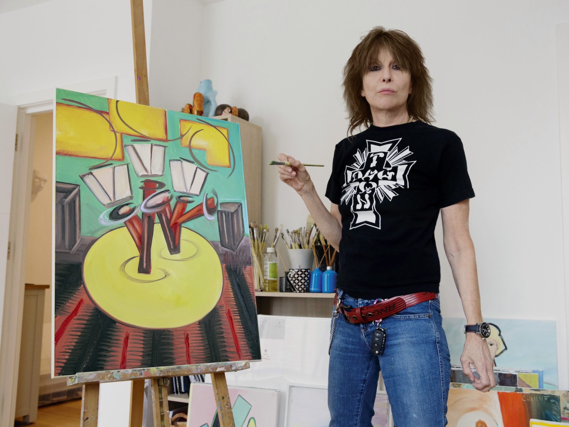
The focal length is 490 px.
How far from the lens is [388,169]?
123 centimetres

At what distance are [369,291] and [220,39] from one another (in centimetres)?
212

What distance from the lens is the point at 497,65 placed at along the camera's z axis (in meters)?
2.13

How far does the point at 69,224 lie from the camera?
49.2 inches

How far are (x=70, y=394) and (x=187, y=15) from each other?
2.89m

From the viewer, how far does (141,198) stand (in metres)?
1.38

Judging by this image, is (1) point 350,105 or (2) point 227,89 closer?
(1) point 350,105

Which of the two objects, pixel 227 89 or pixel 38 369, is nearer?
pixel 227 89

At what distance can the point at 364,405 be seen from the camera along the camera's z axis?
46.3 inches

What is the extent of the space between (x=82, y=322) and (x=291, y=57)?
186cm

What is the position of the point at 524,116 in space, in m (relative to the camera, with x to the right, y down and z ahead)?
(1.01, -0.41, 2.06)

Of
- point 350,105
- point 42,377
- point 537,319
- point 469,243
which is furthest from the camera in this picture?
point 42,377

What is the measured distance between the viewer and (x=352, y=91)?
4.62 feet

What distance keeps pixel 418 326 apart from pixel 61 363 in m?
0.81

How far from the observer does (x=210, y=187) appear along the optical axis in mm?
1494

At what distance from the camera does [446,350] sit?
3.65 feet

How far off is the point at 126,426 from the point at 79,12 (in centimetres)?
222

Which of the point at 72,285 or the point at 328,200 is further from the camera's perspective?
the point at 328,200

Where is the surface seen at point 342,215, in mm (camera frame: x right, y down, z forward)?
(155, 5, 1314)

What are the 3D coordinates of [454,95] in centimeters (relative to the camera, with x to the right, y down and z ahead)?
(76, -53, 219)

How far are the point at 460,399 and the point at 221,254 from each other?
111 cm

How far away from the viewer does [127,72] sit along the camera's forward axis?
2547mm

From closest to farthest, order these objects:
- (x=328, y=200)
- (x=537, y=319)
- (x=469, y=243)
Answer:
(x=469, y=243) < (x=537, y=319) < (x=328, y=200)
